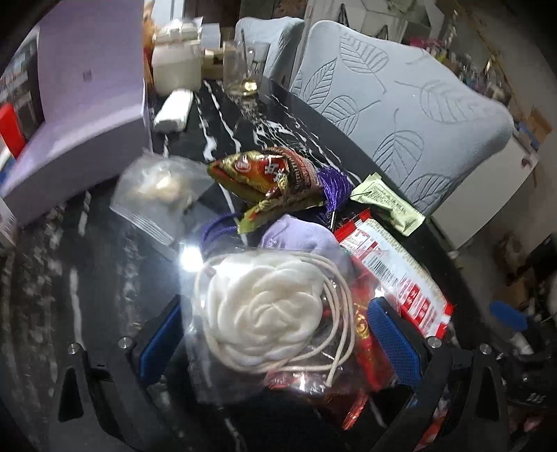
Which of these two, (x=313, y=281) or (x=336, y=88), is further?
(x=336, y=88)

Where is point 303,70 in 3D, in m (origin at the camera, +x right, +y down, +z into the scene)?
(0.059, -0.368, 0.369)

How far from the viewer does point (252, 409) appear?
3.76 inches

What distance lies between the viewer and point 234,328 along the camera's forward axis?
88 millimetres

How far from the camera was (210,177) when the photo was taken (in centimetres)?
16.0

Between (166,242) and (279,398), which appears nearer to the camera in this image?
(279,398)

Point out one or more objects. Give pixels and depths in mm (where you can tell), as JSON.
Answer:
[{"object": "small clear zip bag", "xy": [157, 195]}, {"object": "black marble table", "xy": [104, 278], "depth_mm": 122}, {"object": "red wrapper", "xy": [364, 344], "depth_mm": 104}, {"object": "coiled cord", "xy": [350, 322]}, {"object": "lilac soft cloth", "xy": [296, 236], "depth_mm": 127}, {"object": "open lilac box", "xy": [80, 104]}]

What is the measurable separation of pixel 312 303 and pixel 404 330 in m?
0.047

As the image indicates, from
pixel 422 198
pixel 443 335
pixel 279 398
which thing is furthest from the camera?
pixel 422 198

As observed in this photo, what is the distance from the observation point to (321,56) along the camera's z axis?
1.070 ft

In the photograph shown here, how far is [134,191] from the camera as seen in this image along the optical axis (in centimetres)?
13.7

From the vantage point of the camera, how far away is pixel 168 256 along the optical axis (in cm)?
14.4

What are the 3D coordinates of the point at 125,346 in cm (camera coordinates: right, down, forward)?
(-5.8, 4.2, 5.8)

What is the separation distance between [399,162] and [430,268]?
0.598 feet

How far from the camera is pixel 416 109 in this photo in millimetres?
238

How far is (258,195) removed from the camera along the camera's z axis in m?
0.150

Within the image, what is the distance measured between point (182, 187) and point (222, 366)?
0.438ft

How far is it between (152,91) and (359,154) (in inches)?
15.47
